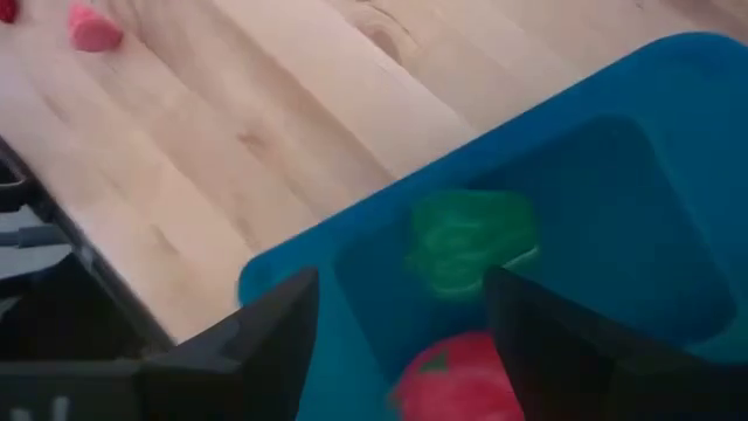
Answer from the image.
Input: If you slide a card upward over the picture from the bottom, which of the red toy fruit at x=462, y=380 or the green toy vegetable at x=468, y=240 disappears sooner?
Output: The red toy fruit.
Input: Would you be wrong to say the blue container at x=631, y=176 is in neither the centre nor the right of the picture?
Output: Yes.
